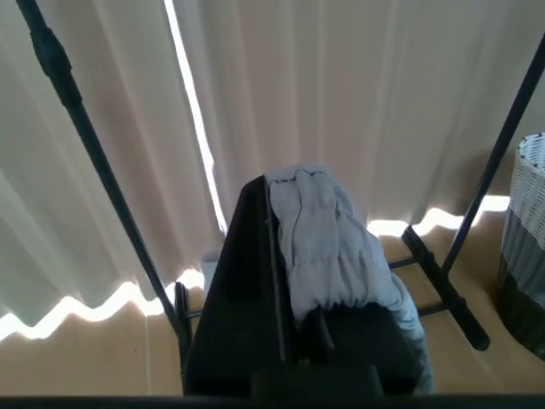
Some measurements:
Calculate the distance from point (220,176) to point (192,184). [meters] 0.069 m
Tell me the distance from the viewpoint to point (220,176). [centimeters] 86.2 cm
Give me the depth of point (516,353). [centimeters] 96.6 cm
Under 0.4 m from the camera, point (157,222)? No
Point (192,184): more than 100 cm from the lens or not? No
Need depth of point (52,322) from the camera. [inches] 43.2 in
